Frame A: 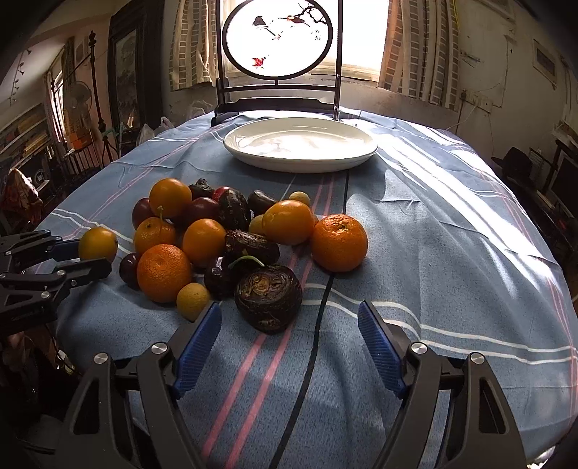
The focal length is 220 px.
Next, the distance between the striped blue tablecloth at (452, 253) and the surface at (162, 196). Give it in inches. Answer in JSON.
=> {"result_in": 10.9}
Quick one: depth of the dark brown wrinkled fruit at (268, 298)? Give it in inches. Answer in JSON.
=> {"result_in": 5.1}
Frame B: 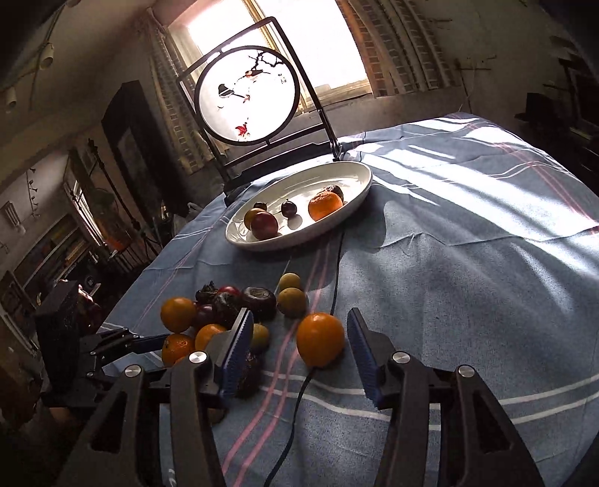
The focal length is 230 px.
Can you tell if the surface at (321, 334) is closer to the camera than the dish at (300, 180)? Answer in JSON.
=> {"result": true}
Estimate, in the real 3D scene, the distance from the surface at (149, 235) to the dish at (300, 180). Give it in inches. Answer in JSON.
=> {"result_in": 81.7}
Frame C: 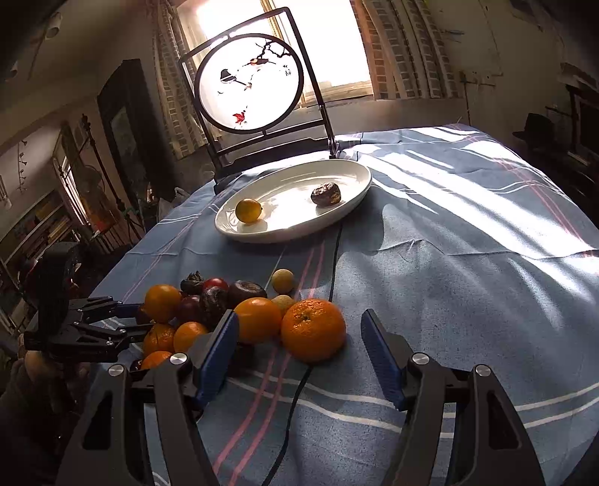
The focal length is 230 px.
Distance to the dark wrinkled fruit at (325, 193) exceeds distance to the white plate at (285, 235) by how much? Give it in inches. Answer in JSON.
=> {"result_in": 2.0}
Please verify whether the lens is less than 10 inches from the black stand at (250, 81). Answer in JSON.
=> {"result": false}
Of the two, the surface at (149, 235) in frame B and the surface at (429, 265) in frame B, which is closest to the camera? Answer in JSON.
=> {"result": "surface at (429, 265) in frame B"}
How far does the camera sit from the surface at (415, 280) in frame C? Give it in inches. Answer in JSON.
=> {"result_in": 7.1}
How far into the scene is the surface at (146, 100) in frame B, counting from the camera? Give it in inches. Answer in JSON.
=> {"result_in": 48.3}
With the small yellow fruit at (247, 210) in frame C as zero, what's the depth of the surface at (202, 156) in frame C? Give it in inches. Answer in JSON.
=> {"result_in": 41.7}
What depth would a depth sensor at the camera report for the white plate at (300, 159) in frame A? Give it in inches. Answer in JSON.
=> {"result_in": 9.9}
